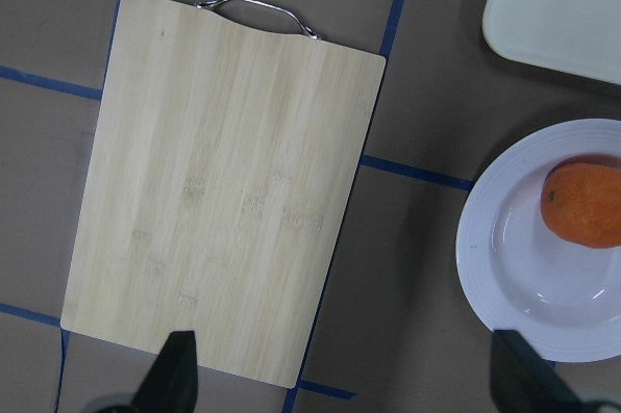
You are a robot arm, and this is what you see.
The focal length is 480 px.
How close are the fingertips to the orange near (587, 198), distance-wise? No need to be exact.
about 12 inches
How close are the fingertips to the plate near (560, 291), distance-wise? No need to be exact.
about 15 inches
